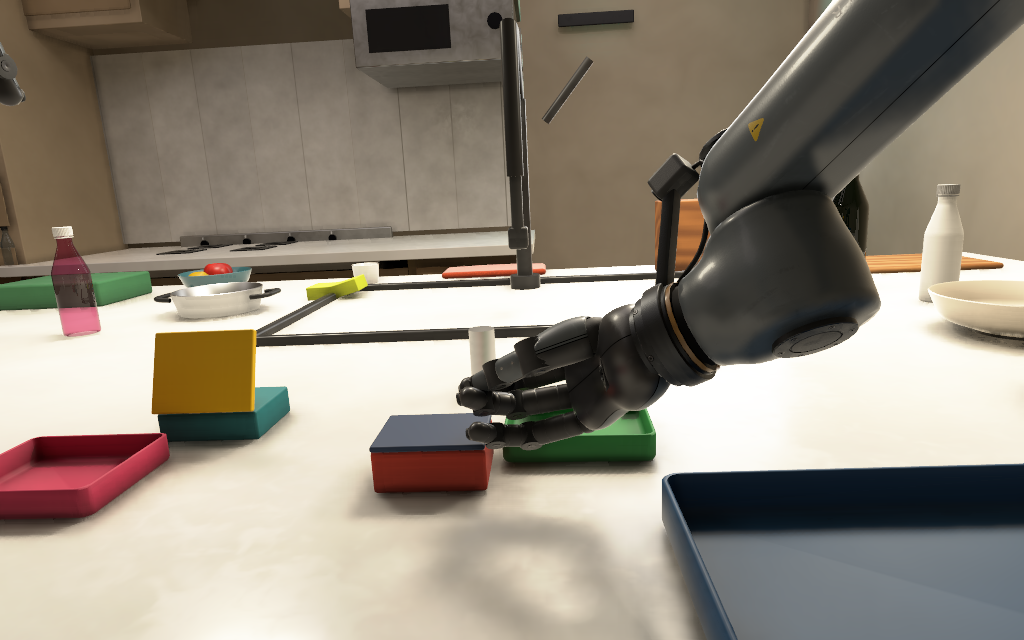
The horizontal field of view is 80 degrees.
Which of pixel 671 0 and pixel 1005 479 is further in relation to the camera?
pixel 671 0

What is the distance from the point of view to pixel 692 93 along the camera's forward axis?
3.68 meters

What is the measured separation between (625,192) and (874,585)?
3.64 m

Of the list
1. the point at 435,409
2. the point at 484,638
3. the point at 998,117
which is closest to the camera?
the point at 484,638

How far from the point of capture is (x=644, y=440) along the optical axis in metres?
0.51

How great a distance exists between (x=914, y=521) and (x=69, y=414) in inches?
32.71

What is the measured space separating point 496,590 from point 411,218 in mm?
3253

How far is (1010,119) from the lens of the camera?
206.9cm

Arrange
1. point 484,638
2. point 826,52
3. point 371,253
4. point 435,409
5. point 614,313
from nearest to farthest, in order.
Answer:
point 826,52 → point 484,638 → point 614,313 → point 435,409 → point 371,253

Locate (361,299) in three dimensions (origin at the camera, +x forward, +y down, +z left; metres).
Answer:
(1.390, -0.046, 0.340)

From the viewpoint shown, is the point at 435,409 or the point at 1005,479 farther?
the point at 435,409

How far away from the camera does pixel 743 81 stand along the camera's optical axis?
143.89 inches

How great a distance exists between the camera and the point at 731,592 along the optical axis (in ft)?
1.12

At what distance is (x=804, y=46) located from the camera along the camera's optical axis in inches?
11.20

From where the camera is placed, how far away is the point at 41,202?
9.879 feet

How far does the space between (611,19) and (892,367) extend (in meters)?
3.37

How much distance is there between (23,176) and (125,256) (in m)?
0.55

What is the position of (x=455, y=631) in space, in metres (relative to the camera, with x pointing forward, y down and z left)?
(0.328, 0.166, 0.030)

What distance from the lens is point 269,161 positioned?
3.45m

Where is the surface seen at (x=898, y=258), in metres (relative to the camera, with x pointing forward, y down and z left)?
(1.512, -0.151, -0.951)

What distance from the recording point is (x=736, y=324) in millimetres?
324

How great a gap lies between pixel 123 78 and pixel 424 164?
172.2cm

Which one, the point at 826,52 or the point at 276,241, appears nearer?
the point at 826,52
